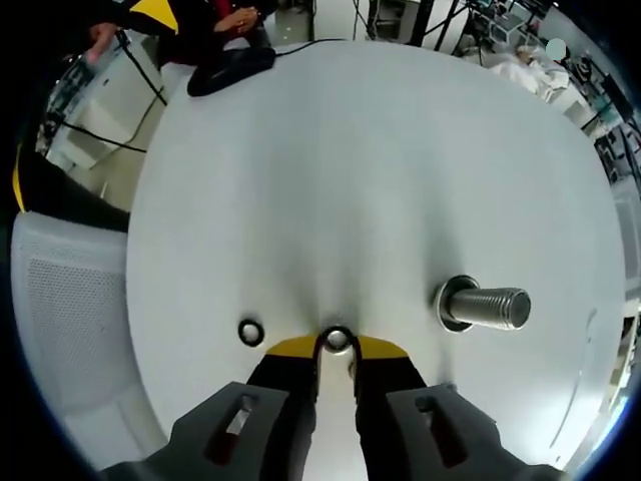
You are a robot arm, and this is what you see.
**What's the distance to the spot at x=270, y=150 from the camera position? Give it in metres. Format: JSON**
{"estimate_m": 0.147}

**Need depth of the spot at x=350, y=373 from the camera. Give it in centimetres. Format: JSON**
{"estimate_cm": 11.6}

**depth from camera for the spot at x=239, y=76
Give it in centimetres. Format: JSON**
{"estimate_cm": 16.1}

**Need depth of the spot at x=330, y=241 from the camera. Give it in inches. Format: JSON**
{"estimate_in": 5.2}

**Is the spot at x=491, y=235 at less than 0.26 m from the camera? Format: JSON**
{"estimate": true}

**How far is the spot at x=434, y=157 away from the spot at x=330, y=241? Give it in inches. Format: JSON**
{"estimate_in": 4.2}

